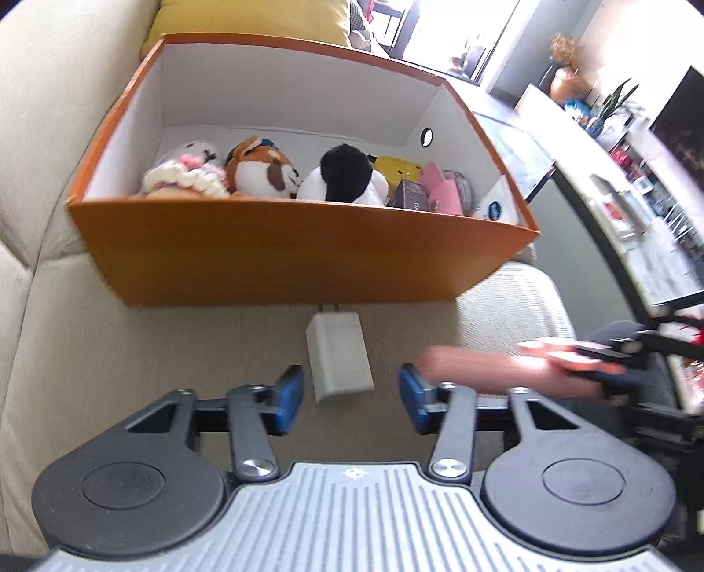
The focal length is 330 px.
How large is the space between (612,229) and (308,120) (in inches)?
26.51

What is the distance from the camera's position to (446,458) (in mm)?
65

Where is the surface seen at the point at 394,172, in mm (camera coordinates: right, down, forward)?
(38, -121, 311)

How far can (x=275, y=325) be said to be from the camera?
22.8 cm

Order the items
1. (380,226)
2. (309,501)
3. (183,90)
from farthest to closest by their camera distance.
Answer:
(183,90) > (380,226) > (309,501)

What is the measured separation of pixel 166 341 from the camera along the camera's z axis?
196 millimetres

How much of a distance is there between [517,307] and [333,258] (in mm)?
208

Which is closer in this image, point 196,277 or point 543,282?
point 196,277

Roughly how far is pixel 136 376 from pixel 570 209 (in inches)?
33.82

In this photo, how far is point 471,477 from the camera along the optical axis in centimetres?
5.9

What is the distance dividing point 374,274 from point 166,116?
0.859 ft

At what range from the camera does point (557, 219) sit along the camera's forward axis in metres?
0.704

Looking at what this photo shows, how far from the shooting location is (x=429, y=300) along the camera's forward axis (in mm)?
272

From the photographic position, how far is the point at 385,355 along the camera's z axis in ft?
0.787

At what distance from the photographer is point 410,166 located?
32.1cm

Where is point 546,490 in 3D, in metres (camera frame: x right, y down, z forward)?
(0.038, 0.039, 0.048)

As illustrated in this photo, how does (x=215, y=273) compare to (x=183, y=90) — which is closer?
(x=215, y=273)
